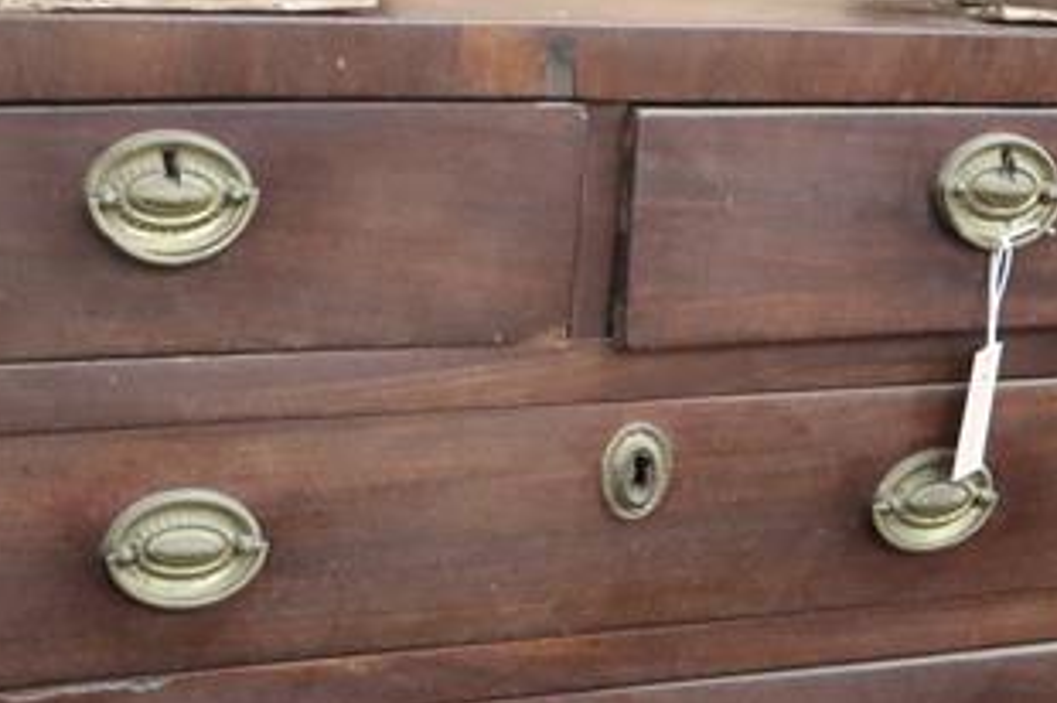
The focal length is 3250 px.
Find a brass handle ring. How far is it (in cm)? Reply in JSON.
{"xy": [182, 551], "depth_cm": 179.7}
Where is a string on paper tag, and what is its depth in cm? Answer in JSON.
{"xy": [983, 373], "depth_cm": 192.5}
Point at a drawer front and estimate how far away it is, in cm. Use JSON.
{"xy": [451, 530], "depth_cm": 186.0}
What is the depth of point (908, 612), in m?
2.01
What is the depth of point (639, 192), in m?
1.81
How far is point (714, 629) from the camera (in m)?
1.96
